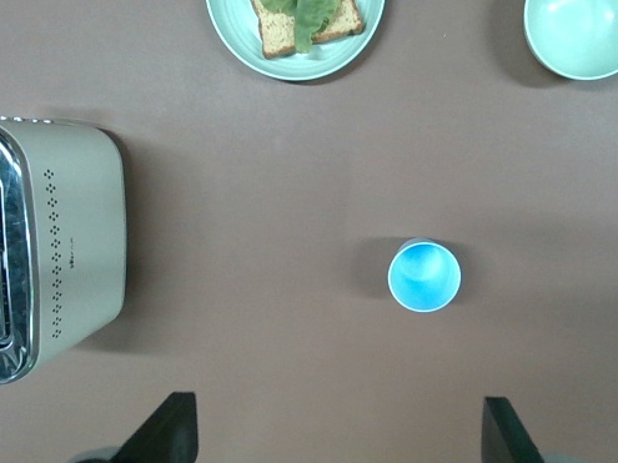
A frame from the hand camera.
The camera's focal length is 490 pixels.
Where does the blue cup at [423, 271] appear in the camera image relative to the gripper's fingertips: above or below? above
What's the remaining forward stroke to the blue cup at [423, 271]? 0.424 m
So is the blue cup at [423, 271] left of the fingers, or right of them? right
